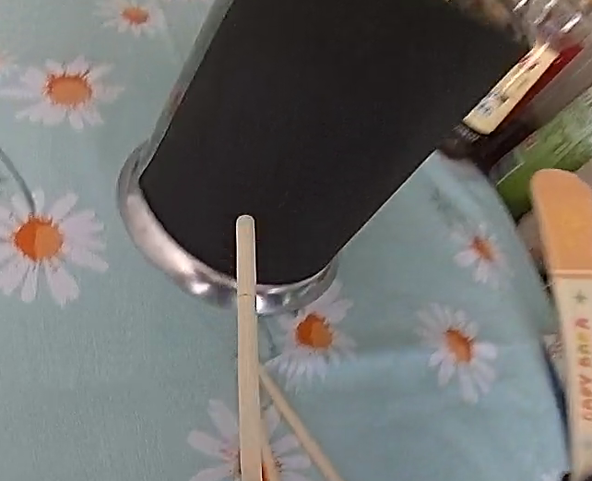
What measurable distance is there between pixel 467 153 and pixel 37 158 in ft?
1.065

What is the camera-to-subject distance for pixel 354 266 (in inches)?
12.28

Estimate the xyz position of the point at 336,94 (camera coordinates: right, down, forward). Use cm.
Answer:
(1.3, -4.8, 18.1)

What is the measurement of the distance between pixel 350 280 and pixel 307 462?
10.8cm

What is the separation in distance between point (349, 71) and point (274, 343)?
0.131 m

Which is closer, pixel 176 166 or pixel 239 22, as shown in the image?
pixel 239 22

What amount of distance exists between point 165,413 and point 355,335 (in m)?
0.110

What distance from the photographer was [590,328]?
0.419ft

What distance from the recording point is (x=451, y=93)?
0.184 metres

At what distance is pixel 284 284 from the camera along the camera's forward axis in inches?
10.43

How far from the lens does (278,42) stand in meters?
0.178

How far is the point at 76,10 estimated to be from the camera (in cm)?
34.2

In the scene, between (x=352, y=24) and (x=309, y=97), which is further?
(x=309, y=97)

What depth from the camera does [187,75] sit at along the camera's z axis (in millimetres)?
220

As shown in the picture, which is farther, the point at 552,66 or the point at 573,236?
the point at 552,66

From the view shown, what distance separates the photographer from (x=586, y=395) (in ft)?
0.405

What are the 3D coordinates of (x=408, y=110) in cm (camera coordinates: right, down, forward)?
(3.8, -4.5, 18.7)

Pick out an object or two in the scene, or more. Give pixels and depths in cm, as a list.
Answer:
- black cup [327, 125]: 19.0 cm
